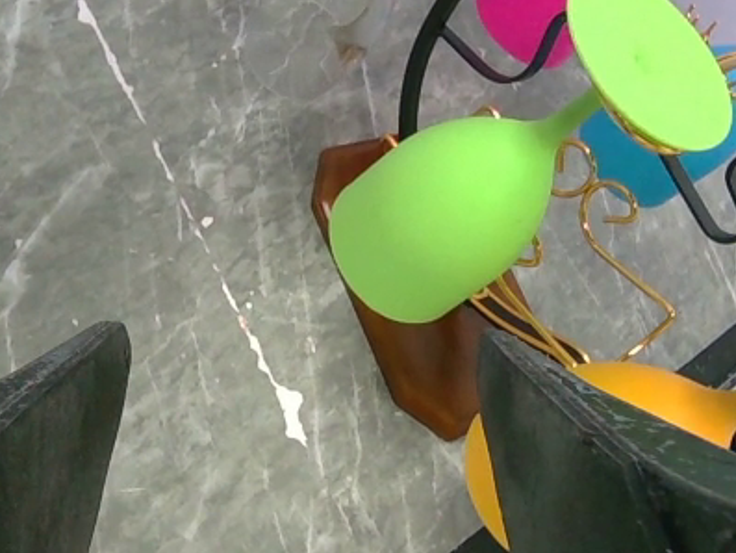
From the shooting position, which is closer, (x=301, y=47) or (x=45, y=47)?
(x=301, y=47)

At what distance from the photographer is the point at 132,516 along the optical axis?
1.239ft

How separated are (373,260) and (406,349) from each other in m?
0.154

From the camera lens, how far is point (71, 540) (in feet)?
0.377

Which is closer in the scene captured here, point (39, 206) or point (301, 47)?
point (301, 47)

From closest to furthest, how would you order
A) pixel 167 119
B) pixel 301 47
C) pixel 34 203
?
pixel 301 47, pixel 34 203, pixel 167 119

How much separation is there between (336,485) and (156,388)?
0.123 meters

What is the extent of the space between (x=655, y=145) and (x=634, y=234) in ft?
1.444

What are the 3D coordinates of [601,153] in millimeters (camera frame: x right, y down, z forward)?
(150, -80, 481)

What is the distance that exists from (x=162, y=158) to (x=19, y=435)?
1.267 ft

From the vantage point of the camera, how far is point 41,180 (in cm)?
41.1

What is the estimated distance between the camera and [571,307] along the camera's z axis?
0.589 m

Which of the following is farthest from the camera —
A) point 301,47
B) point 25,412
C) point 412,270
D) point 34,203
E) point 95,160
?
point 95,160

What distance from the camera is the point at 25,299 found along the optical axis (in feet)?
1.263

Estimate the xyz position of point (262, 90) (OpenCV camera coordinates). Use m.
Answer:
(-0.076, -0.133, 0.511)

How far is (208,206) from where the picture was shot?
1.507 feet

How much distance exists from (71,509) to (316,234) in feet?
1.263

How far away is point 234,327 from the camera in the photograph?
0.442 meters

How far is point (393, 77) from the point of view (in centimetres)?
58.0

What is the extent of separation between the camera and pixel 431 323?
19.48 inches

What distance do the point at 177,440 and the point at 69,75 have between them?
0.237 meters

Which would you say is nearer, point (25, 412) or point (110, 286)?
point (25, 412)

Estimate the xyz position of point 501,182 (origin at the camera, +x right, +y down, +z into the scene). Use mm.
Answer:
(53, -38, 298)
